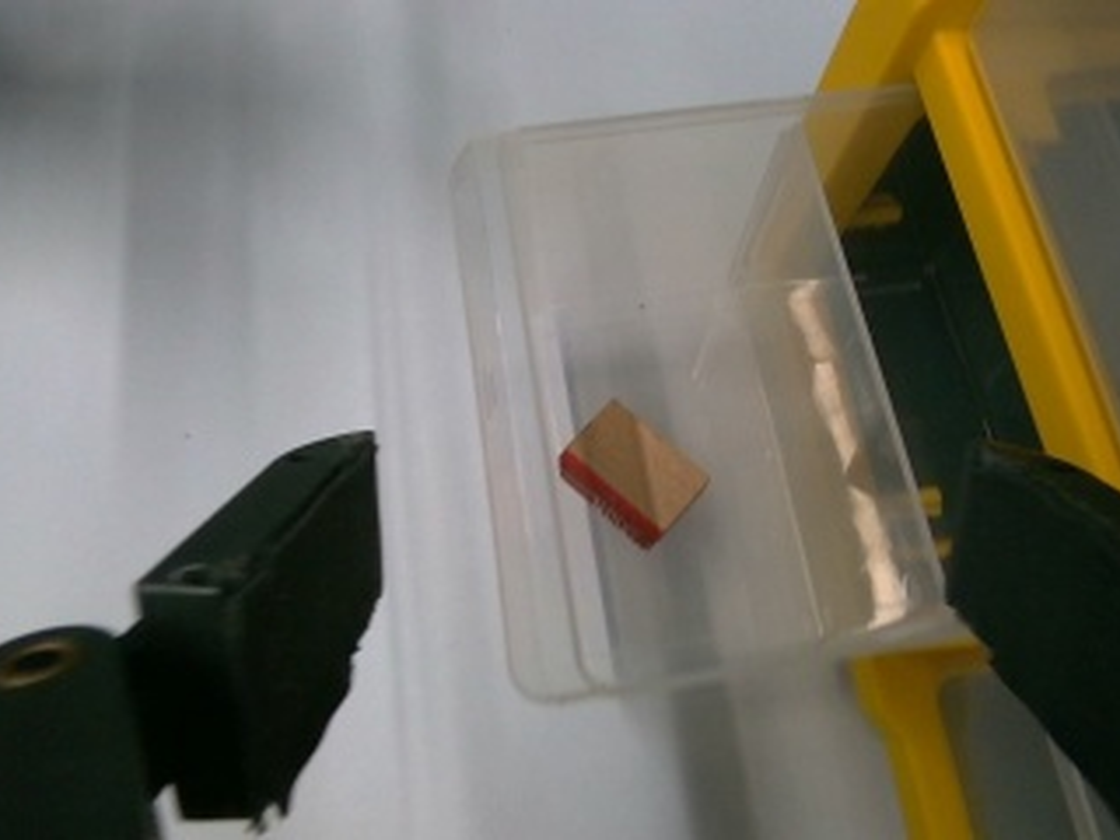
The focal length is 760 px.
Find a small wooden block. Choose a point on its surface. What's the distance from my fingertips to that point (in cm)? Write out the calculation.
Where the fingertips would meet: at (650, 464), depth ≈ 11.2 cm
Small wooden block: at (624, 467), depth ≈ 20.7 cm
Forward = object depth - fingertip depth = 20.7 - 11.2 = 9.5 cm
Right of the fingertips ≈ 0.1 cm
Down from the fingertips ≈ 0.6 cm
Distance = √(forward² + right² + down²) = √(9.5² + 0.1² + 0.6²) = 9.5 cm
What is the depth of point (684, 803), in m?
0.215
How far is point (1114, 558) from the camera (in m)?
0.071
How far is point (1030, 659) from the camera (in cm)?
8.3
